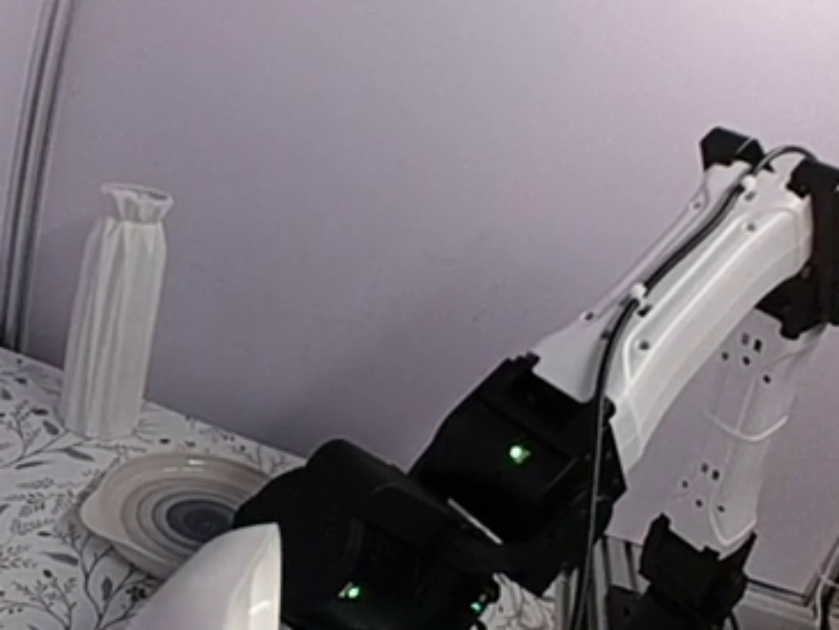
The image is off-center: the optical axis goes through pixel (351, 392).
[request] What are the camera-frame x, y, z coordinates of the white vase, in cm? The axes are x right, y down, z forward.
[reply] -22.1, -4.8, 70.1
